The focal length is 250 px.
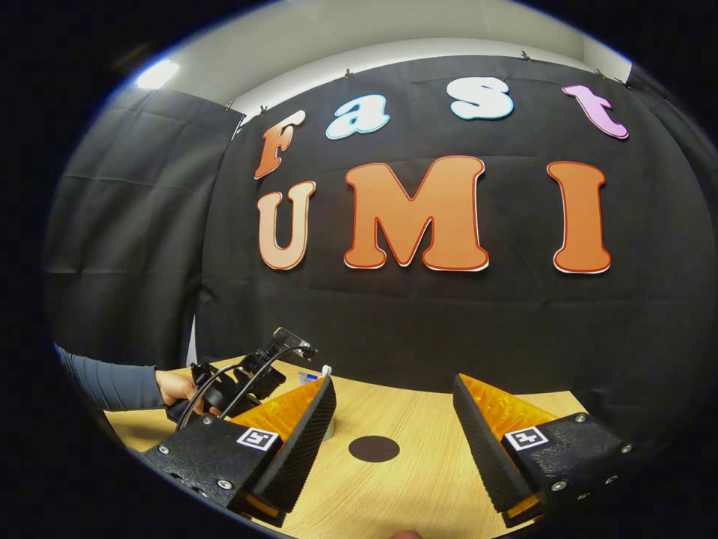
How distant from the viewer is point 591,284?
1.047 feet

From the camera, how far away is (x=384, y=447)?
0.310 metres

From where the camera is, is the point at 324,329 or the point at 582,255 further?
the point at 324,329

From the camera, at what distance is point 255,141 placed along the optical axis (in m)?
0.890

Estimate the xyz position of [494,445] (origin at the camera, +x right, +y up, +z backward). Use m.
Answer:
(0.048, -0.076, -0.055)

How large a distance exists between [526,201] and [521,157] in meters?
0.124

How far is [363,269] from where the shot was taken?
59.6 centimetres

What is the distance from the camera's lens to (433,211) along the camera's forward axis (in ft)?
1.631

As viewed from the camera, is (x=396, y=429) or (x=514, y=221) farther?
(x=514, y=221)

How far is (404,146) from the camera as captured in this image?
536 mm

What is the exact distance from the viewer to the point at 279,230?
0.762m

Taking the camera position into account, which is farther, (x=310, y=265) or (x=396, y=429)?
(x=310, y=265)

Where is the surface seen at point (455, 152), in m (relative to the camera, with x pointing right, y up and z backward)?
(0.216, 0.317, -0.468)

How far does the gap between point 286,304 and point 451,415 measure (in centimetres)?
59.2

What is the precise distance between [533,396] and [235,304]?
40.29 inches

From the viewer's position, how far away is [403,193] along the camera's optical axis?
533 mm

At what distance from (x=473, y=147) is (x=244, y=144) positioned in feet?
3.312

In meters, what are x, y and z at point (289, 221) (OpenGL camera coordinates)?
(-0.229, 0.173, -0.739)

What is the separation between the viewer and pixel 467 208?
1.502 ft

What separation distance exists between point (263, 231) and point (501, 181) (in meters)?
0.756

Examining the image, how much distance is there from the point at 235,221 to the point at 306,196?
14.79 inches
